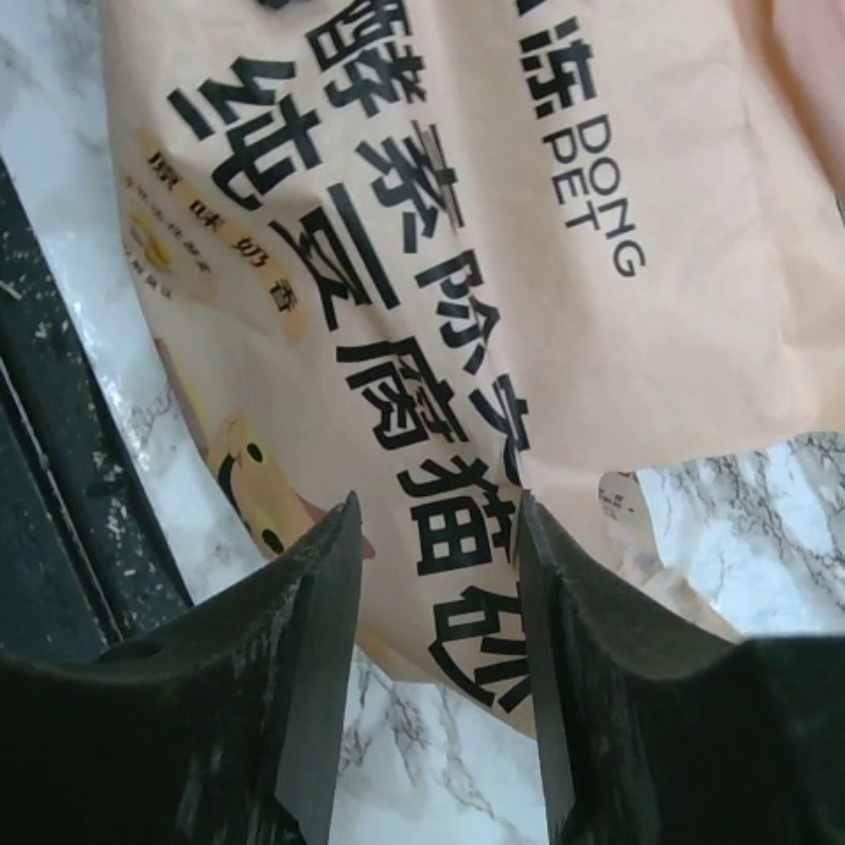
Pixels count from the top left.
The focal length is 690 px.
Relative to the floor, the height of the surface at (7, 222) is 0.0 centimetres.
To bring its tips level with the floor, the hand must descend 17.0 centimetres.
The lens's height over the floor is 31.7 centimetres.
